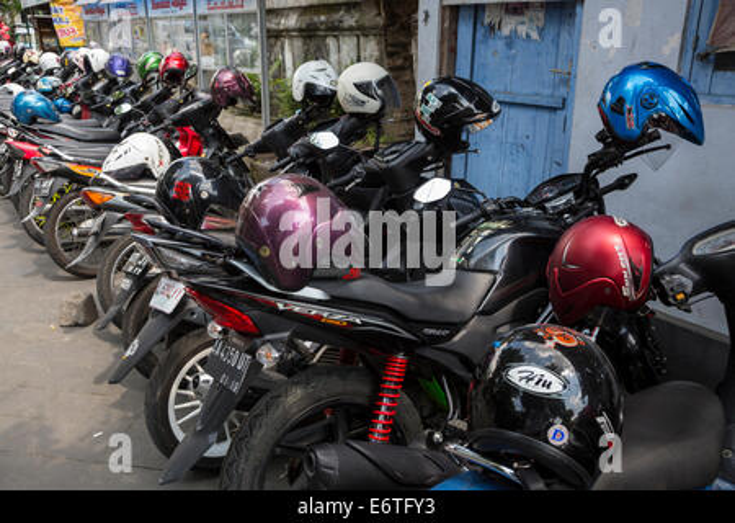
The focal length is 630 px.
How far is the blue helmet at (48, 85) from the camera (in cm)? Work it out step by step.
Edges: (35, 84), (61, 84)
Actual size ≈ 36.9 cm
Apparent size = 61 - 35 = 26 px
Depth = focal length · actual size / apparent size = 630 · 36.9 / 26 = 894.1 cm
